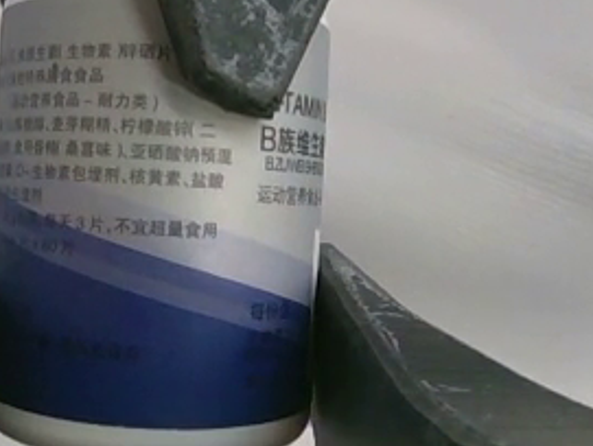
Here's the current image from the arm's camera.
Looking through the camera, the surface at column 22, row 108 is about 11.4 cm away.
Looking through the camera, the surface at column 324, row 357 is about 12.5 cm away.
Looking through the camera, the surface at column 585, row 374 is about 45.1 cm away.
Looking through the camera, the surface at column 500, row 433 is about 7.5 cm away.
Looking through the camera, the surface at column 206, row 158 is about 11.0 cm away.
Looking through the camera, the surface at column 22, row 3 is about 11.5 cm away.
